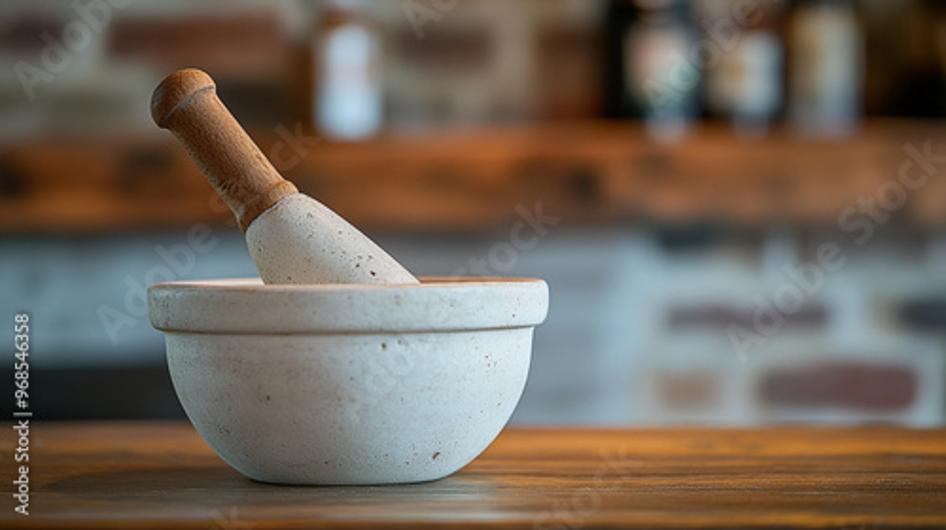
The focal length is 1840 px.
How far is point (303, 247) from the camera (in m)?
0.687
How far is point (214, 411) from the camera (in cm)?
65.4
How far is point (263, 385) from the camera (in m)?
0.642
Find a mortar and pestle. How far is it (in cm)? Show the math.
Pixel: (330, 332)
Opposite edges: (152, 112), (477, 453)
Apparent size = sqrt((477 - 152)**2 + (453 - 112)**2) = 471 px
Physical size ~ 16.7 cm
Distance = focal length * physical size / apparent size = 1840 * 16.7 / 471 = 65.2 cm
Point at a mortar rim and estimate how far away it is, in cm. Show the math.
Pixel: (345, 307)
Opposite edges: (148, 307), (545, 303)
Apparent size = sqrt((545 - 148)**2 + (307 - 303)**2) = 397 px
Physical size ~ 13.9 cm
Distance = focal length * physical size / apparent size = 1840 * 13.9 / 397 = 64.4 cm
